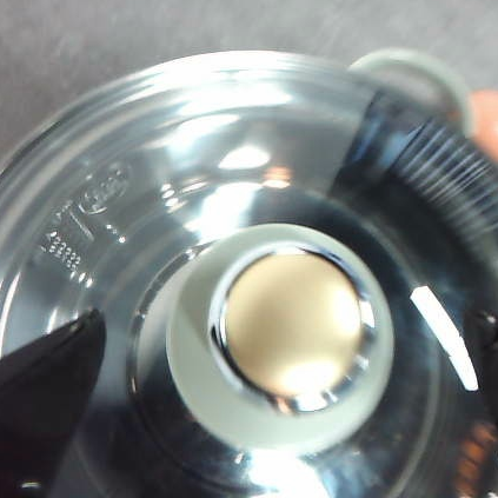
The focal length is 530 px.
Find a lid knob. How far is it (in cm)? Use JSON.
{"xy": [283, 334], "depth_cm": 14.5}
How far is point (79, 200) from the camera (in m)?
0.221
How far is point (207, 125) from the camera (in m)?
0.235
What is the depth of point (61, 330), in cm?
11.7
